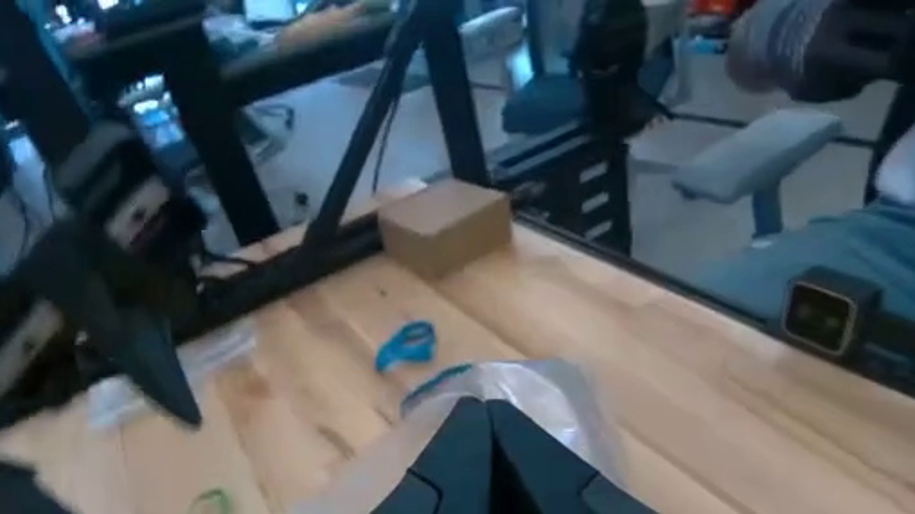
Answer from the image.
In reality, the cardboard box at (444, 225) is 5.6 inches wide.
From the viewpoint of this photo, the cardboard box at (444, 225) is 23.1 inches away.
